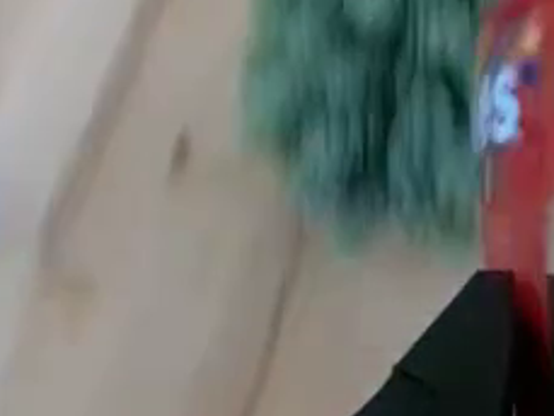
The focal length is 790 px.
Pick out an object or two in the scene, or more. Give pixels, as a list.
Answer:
- red candy packet (531, 90)

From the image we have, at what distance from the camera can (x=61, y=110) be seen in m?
0.409

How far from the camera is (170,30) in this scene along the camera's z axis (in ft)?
1.350

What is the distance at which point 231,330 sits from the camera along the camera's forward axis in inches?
14.87

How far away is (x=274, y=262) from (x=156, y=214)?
6.1cm

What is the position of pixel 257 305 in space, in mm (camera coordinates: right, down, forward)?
(-7, 45, 378)

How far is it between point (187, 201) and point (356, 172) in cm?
12.9

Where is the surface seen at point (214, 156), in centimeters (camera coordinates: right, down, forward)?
(-2.9, -2.6, 39.5)

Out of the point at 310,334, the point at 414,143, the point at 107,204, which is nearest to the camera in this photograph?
the point at 414,143

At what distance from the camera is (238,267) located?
1.257 ft

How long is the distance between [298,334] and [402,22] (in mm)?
166

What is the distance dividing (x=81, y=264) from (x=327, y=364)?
4.87 inches

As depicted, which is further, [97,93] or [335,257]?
[97,93]

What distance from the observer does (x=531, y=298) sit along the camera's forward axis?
9.2 cm

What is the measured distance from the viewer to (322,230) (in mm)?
382

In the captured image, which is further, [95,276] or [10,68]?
[10,68]

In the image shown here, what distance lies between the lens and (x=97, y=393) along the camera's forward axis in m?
0.379

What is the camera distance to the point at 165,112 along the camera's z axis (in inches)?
15.86
